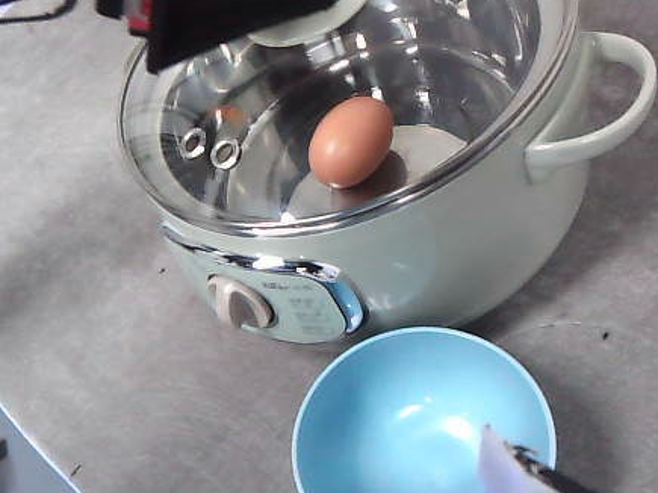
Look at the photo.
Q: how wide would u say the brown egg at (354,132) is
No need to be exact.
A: About 6 centimetres.
